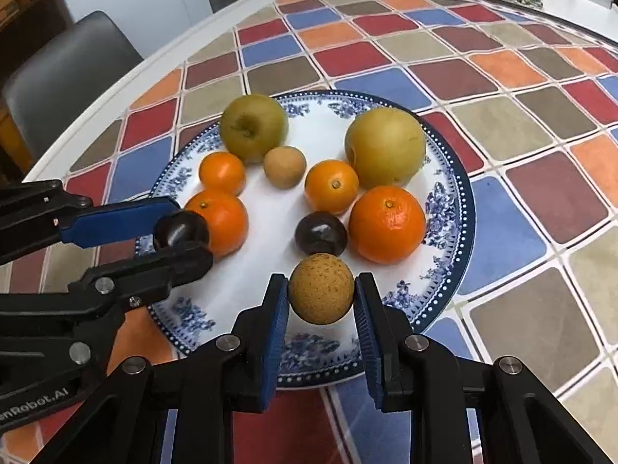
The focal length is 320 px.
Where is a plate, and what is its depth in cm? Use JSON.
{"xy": [200, 311], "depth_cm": 15.9}
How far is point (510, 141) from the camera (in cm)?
21.2
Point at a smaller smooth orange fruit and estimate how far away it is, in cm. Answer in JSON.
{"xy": [331, 183], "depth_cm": 16.9}
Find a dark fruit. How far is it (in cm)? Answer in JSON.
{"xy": [320, 232], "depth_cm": 16.3}
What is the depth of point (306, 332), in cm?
14.6
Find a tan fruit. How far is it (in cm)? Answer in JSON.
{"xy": [320, 292], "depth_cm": 10.8}
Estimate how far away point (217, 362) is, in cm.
7.0
